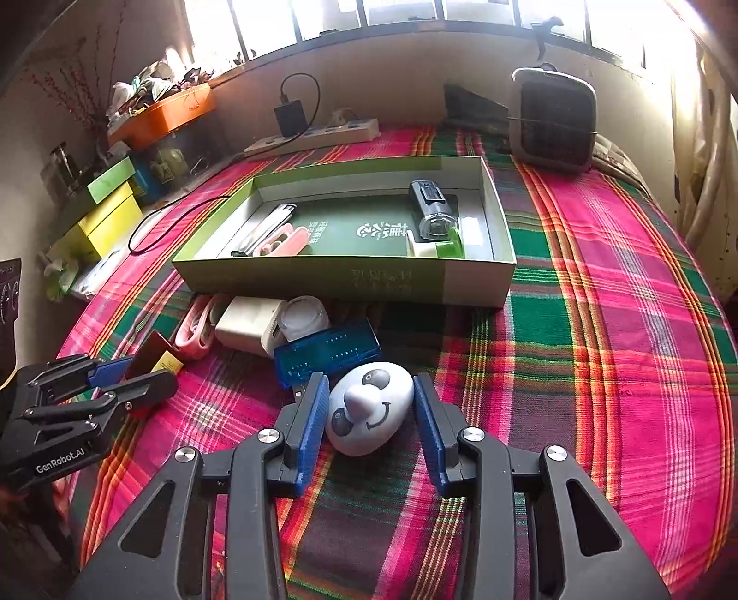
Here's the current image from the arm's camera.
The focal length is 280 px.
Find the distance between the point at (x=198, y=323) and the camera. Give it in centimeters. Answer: 16.1
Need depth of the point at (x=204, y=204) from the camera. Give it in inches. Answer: 13.7
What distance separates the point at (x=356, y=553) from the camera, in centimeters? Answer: 8.5
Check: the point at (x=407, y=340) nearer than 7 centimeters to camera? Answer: No.
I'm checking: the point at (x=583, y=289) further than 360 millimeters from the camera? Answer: No.
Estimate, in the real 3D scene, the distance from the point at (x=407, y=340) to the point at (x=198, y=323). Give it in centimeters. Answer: 13.2
